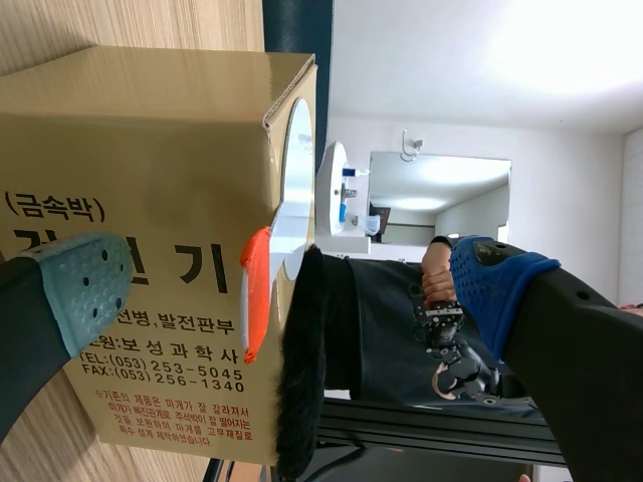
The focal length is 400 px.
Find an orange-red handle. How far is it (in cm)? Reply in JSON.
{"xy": [255, 291], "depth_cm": 8.9}
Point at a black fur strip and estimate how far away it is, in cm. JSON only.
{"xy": [301, 372], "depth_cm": 15.1}
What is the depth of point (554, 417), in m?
0.074
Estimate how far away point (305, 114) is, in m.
0.153
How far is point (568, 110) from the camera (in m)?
2.184
